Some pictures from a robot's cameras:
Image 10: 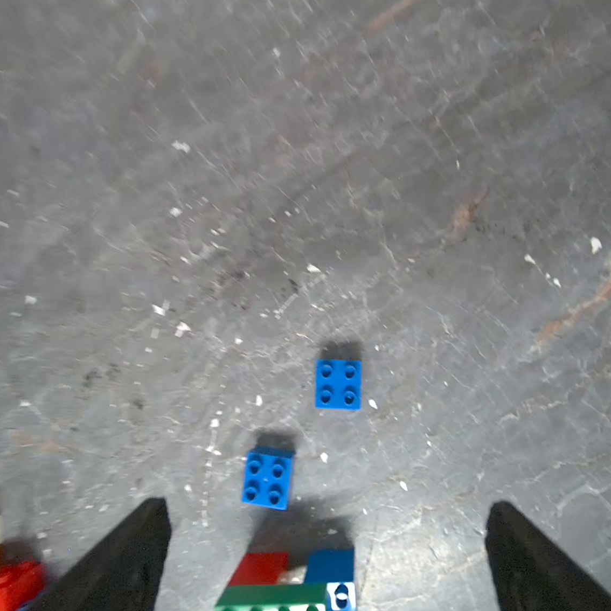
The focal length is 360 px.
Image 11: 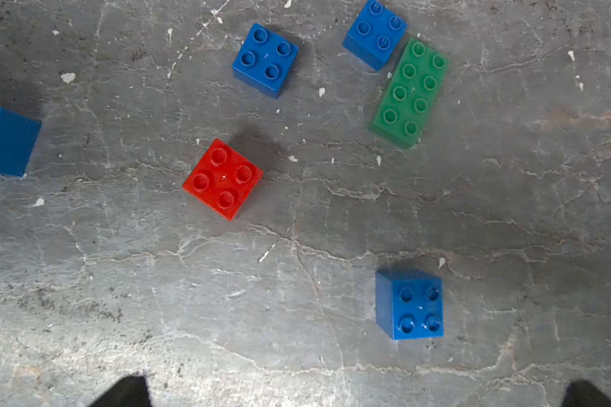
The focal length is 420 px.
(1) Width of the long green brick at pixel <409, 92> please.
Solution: Roughly 3.2 centimetres.
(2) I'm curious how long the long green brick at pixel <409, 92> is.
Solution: Roughly 6.7 centimetres.
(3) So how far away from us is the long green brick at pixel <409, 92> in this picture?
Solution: Roughly 28.5 centimetres.
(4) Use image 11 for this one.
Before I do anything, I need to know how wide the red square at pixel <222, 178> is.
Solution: Roughly 3.3 centimetres.
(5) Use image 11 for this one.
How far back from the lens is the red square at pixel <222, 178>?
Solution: Roughly 23.6 centimetres.
